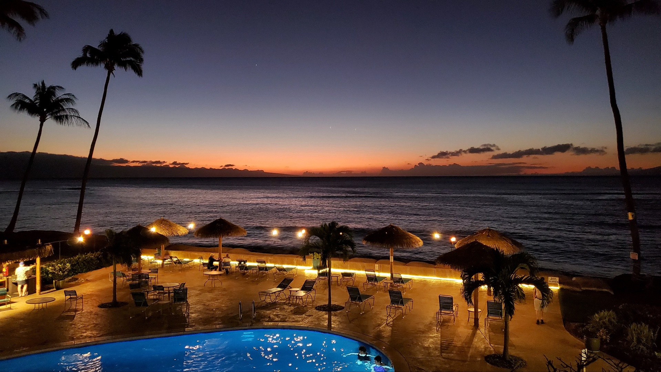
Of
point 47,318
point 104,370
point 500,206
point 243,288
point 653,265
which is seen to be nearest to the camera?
point 104,370

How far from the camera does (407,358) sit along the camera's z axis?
770 cm

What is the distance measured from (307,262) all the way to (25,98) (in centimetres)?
1950

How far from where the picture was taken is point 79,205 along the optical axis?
867 inches

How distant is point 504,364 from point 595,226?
45336 millimetres

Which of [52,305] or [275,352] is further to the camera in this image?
[52,305]

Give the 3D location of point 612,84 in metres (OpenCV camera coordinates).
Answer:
(10.49, -3.78, 14.16)

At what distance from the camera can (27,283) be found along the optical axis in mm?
11977

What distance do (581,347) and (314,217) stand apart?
48.5 meters

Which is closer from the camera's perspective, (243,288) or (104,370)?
(104,370)

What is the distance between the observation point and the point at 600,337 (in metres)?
8.50

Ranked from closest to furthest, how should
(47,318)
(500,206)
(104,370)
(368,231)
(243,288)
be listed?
(104,370)
(47,318)
(243,288)
(368,231)
(500,206)

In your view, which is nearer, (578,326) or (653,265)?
(578,326)

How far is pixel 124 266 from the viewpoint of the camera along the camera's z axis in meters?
15.4

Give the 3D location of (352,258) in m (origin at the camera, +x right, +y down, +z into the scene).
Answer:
(0.94, 3.08, 16.25)

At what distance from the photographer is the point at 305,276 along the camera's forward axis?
48.1 feet

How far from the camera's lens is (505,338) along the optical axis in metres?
7.41

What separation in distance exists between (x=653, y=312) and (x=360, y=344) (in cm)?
712

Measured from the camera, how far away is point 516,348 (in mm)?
8117

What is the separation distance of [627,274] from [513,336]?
845 centimetres

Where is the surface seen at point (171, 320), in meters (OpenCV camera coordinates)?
(-4.18, 3.52, 9.98)

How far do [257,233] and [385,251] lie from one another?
614 inches

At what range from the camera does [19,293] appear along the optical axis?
39.1 ft
